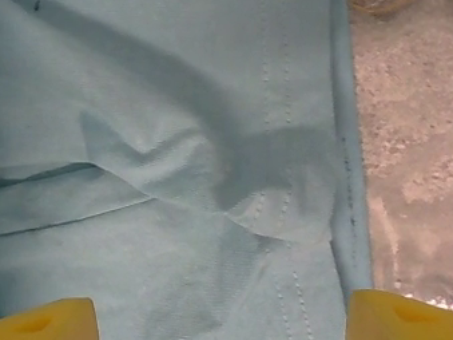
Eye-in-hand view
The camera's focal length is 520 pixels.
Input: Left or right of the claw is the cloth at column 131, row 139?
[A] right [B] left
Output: B
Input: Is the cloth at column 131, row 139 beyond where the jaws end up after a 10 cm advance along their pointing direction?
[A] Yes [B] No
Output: B
